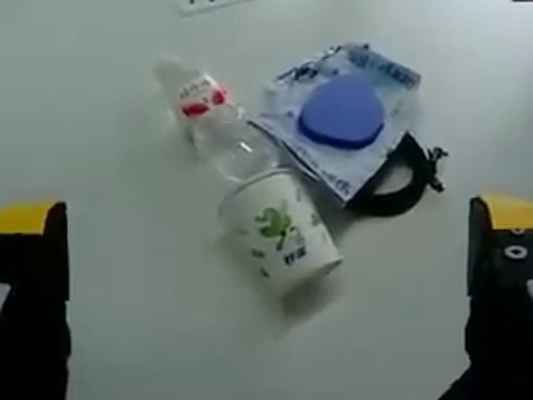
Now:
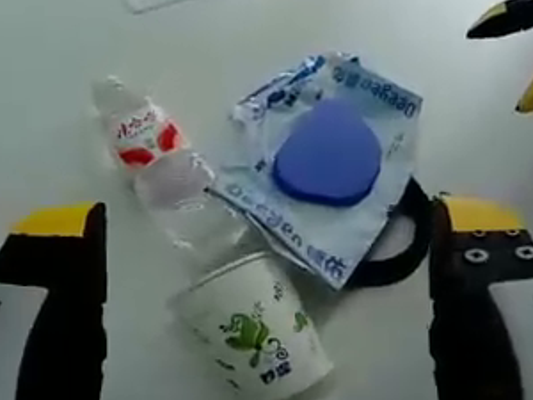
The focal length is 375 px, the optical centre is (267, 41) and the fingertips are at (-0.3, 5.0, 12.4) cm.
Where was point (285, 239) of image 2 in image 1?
[306, 162]
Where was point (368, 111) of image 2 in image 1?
[376, 83]
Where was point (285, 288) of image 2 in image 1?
[303, 193]
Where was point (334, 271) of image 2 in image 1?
[343, 189]
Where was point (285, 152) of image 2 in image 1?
[308, 108]
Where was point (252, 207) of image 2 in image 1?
[282, 139]
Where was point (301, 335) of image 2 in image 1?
[315, 229]
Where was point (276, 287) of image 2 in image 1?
[297, 191]
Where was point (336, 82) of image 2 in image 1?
[350, 63]
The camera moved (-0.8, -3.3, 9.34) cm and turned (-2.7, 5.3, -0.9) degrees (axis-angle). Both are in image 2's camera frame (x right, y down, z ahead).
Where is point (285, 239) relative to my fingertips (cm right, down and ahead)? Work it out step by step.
Same point in image 1: (306, 162)
Lens distortion: too large to triangulate
Estimated depth: about 19.1 cm
Right of the camera: about 1.0 cm
Down from the camera: about 11.2 cm
Offset = (right, down, depth) - fingertips = (1.0, 11.2, 19.1) - (-0.3, 5.0, 12.4) = (1.3, 6.2, 6.7) cm
Would closing now pinch that exact spot? no
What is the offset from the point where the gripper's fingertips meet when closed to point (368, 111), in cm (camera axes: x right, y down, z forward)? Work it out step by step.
Same point in image 1: (376, 83)
Lens distortion: small
Without the rotation = (376, 83) rotated by (2.7, -5.3, 0.9) degrees = (338, 66)
Parallax in y = 66 - 111 = -45 px
Pixels from centre = 66 - 41 = 25 px
Depth = (focal length * move down - pixels from centre * move ahead) / parallax = (375 * (-3.3) - 25 * 9.34) / (-45) = (-1237.5 - 233.5) / (-45) = -1471 / (-45) = 32.7 cm
Right of the camera: about 9.1 cm
Down from the camera: about 6.3 cm
Offset = (right, down, depth) - fingertips = (9.1, 6.3, 32.7) - (-0.3, 5.0, 12.4) = (9.4, 1.3, 20.3) cm
Would closing now pinch that exact spot? no
